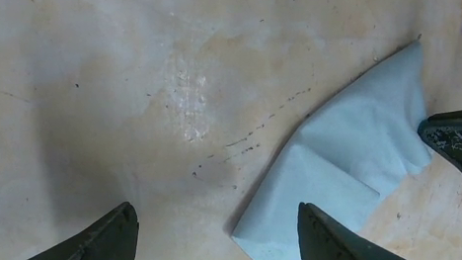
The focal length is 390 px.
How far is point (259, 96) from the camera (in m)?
0.167
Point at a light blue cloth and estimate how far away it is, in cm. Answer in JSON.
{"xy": [353, 150], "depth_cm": 19.7}
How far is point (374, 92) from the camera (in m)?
0.190
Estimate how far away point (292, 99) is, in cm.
17.5
